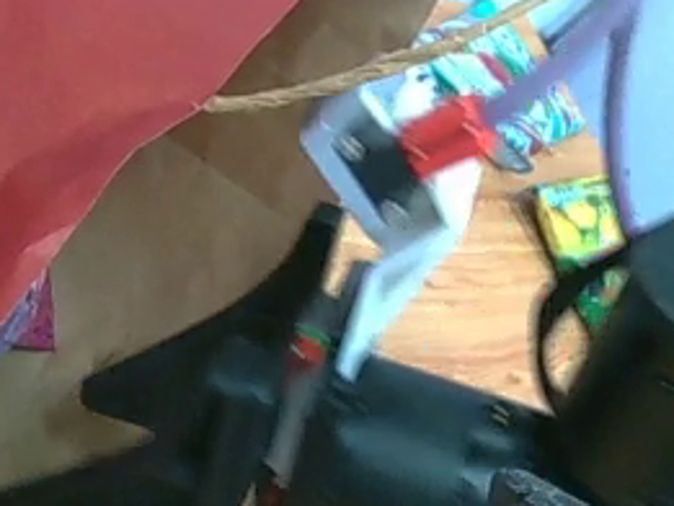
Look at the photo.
Input: Give me the depth of the spot at pixel <569, 243>. In mm, please. Leave out the unit.
Output: 754
Input: Give me the depth of the spot at pixel <295, 432>. In mm, please. Leave out the unit.
Output: 267
Input: Give me the depth of the spot at pixel <476, 478>. In mm, please. Leave out the unit.
Output: 273
Input: Give me the depth of the spot at pixel <543, 285>. In mm, please. Leave out the unit.
Output: 745
Input: Give me the depth of the spot at pixel <391, 427>. In mm, please. Leave out the unit.
Output: 276
Input: Give me the depth of the spot at pixel <497, 194>. In mm, please. Leave out the unit.
Output: 769
Input: How far is the spot at pixel <528, 156> from the spot at pixel <391, 427>? In mm, please. Leave out the unit.
Output: 543
Input: How far does the camera sit from the spot at pixel <528, 156>? In mm, please. Leave out the unit.
Output: 792
